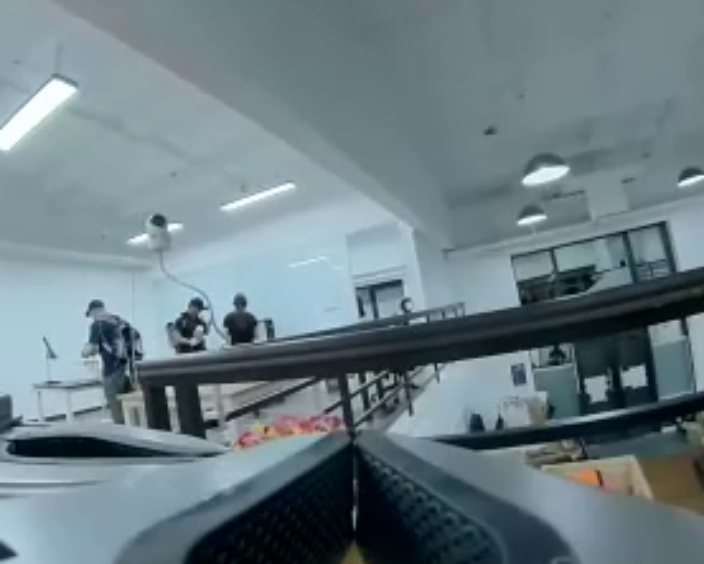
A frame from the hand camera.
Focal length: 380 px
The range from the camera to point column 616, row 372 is 5.59 metres.
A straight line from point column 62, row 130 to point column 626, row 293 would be 5.02 metres long.
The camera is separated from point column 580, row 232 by 5.84 metres.
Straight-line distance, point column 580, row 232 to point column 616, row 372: 2.42 metres.
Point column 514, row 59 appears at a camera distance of 3.40 metres.
